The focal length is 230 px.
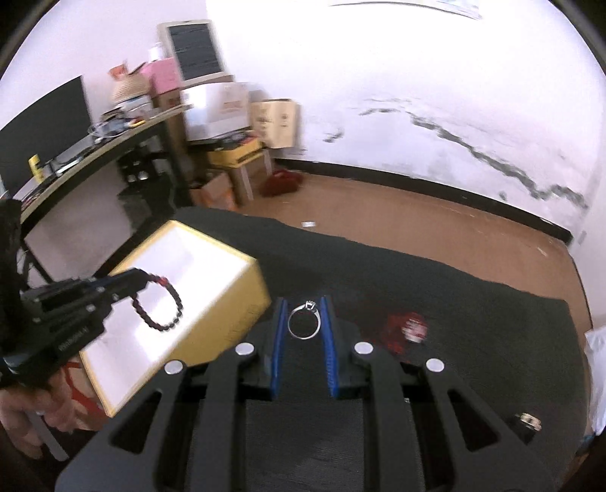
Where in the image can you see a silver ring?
(304, 322)

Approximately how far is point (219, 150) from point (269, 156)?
377 mm

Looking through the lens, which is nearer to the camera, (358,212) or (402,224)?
(402,224)

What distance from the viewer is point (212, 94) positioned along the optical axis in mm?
1025

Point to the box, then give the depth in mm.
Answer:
(242, 314), 336 mm

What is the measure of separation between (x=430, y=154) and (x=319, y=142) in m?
0.78

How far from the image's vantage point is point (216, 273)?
45.0 centimetres

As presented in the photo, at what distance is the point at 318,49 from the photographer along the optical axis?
105.7 centimetres

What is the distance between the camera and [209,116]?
1096 mm

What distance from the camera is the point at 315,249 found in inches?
18.87

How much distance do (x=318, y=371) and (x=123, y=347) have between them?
385 millimetres

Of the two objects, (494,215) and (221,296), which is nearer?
(221,296)

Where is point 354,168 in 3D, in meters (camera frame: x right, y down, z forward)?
(0.348, -0.554, 1.543)

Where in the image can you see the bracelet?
(161, 303)

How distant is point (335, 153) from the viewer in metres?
1.53

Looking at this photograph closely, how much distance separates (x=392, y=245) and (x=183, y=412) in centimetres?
115.9

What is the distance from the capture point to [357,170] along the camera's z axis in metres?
1.54

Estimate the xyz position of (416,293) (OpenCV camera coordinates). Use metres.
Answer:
(0.198, 0.081, 0.372)

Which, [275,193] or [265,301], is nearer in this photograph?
[265,301]

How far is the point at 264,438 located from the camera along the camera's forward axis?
22.6cm
